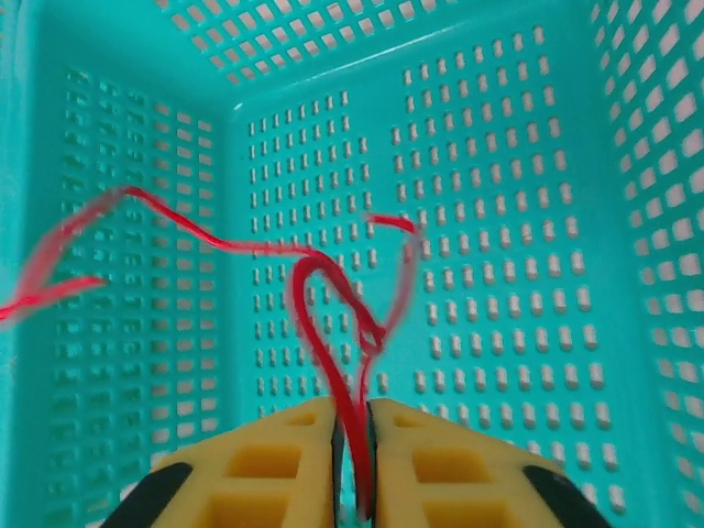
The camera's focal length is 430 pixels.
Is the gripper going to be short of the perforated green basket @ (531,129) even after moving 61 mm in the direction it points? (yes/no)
yes
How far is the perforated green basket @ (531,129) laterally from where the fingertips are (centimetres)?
7.7 cm right
